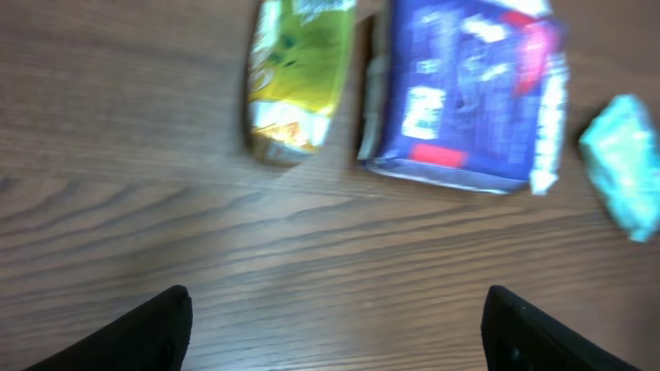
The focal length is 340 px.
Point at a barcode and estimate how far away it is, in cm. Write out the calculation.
Location: (425, 106)
Edge pixels: (419, 138), (427, 88)
Span in pixels = sqrt((427 - 419)^2 + (138 - 88)^2) = 51 px
Physical span: about 3.3 cm
Depth = focal length * physical span / span in pixels = 340 * 3.3 / 51 = 22.0 cm
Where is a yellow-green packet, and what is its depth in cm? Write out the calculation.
Location: (303, 37)
Edge pixels: (249, 73), (342, 85)
Span in pixels = sqrt((342 - 249)^2 + (85 - 73)^2) = 94 px
Physical span: about 5.9 cm
Depth = focal length * physical span / span in pixels = 340 * 5.9 / 94 = 21.3 cm
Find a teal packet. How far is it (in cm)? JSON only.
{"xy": [620, 138], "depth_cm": 32.4}
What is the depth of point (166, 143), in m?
0.217
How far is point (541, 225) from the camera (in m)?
0.319
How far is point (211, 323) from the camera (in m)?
0.221
